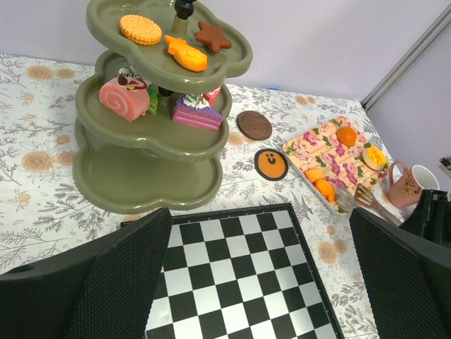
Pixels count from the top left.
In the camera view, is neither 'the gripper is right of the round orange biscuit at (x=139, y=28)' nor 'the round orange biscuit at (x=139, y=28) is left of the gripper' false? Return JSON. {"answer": "yes"}
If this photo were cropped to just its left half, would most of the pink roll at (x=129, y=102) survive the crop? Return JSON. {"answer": "yes"}
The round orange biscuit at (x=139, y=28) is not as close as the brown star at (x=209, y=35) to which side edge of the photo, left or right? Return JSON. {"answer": "right"}
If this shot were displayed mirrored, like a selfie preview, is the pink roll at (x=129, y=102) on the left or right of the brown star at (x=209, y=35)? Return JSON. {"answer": "right"}
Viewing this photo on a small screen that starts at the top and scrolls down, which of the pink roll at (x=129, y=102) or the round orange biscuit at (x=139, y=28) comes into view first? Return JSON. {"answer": "the round orange biscuit"}
